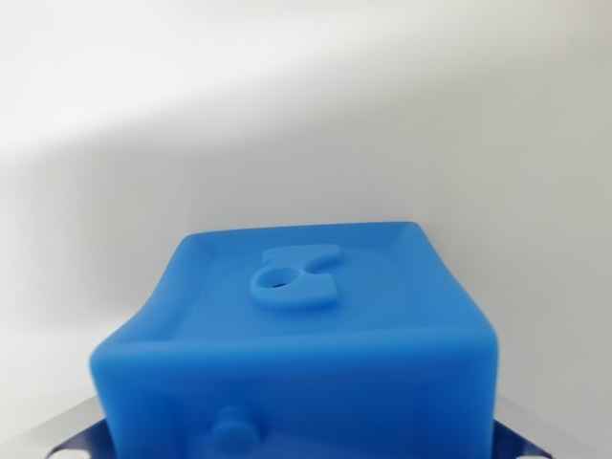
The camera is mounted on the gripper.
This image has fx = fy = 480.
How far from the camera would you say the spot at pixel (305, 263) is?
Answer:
It's roughly 3.7 inches from the lens.
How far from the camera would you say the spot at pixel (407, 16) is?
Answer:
It's roughly 3.8 inches from the lens.
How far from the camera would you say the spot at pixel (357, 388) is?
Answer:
It's roughly 2.7 inches from the lens.
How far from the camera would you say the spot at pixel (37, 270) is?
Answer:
It's roughly 4.4 inches from the lens.
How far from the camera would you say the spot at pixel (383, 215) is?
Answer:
It's roughly 4.3 inches from the lens.
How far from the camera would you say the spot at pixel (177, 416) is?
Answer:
It's roughly 2.8 inches from the lens.
